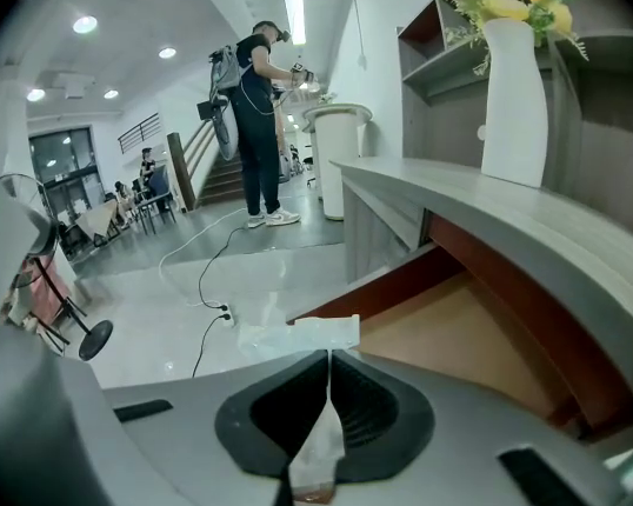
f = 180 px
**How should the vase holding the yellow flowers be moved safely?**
Grip it firmly around the body and keep it upright so it doesn't tip or spill its flowers.

**Could you estimate how far pixel (415, 308) is from the camera?**
~17.7 centimetres

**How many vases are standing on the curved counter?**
There is one vase on the counter.

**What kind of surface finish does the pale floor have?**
Smooth and glossy

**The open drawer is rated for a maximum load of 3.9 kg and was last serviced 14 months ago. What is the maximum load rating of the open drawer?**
The open drawer is rated for a maximum load of 3.9 kg.

